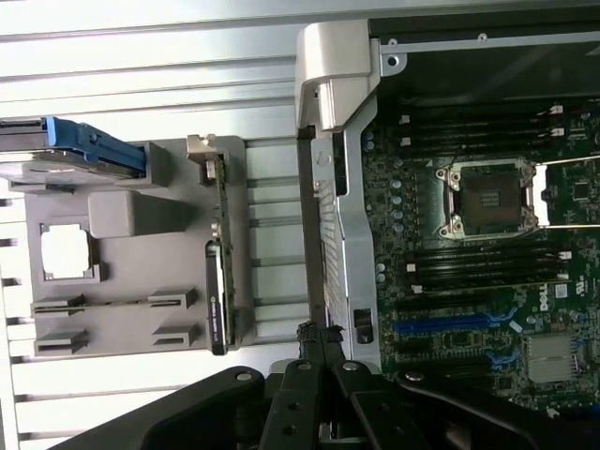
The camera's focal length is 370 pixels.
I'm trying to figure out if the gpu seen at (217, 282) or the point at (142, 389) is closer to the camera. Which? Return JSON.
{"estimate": "gpu seen at (217, 282)"}

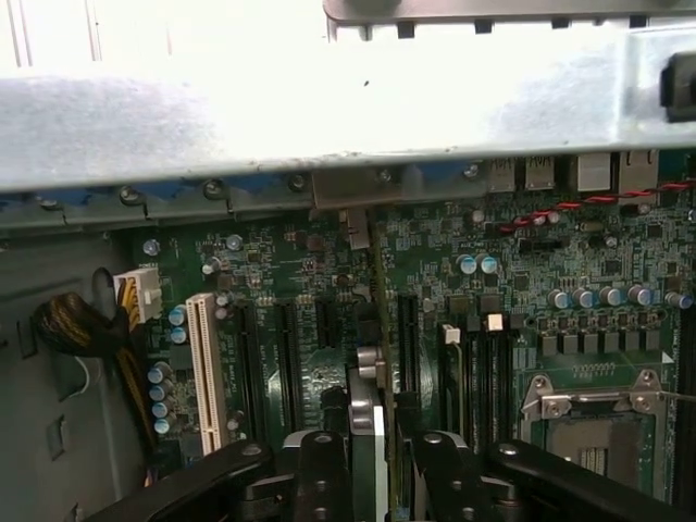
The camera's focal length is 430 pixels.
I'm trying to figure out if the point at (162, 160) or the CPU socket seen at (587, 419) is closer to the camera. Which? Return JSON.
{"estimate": "point at (162, 160)"}

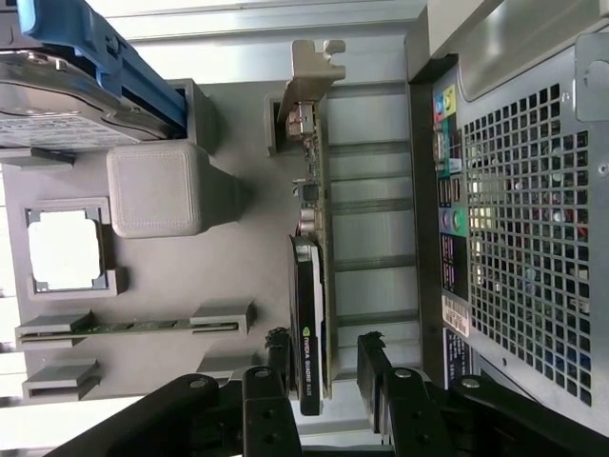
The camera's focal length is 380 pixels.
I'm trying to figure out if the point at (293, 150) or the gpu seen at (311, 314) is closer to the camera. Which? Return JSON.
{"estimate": "gpu seen at (311, 314)"}

